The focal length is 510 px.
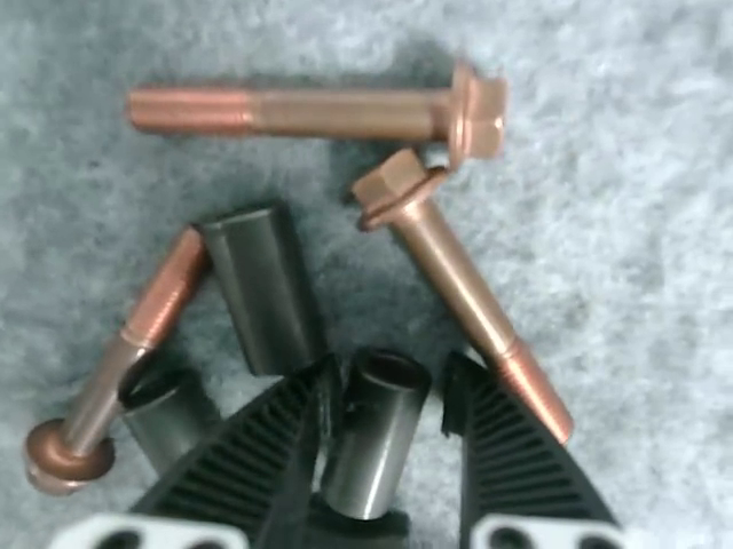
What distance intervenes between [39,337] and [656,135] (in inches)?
6.38

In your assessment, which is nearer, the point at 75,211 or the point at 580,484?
the point at 580,484

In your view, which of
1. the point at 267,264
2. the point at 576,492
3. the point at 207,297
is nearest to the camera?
the point at 576,492

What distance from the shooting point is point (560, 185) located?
4.60 inches

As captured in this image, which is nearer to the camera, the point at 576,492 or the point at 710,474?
the point at 576,492

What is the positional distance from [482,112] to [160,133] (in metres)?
0.070

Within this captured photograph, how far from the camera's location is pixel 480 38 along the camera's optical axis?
108 mm

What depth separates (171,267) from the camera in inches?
4.91

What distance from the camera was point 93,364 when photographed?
0.469 ft

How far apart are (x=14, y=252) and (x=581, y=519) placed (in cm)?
14.3

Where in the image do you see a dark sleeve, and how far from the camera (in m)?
(377, 442), 0.123 m

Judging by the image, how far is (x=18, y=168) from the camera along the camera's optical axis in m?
0.126

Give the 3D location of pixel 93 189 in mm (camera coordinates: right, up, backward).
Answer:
(-70, 21, -127)

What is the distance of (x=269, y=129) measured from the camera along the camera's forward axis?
0.112 meters

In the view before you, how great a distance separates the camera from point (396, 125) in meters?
0.106

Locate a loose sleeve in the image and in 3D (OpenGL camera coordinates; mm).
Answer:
(261, 289), at (-27, -3, -118)

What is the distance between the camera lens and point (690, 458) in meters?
0.137

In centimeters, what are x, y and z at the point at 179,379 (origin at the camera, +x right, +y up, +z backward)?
(-5.3, -2.8, -13.7)

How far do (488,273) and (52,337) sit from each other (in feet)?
0.387
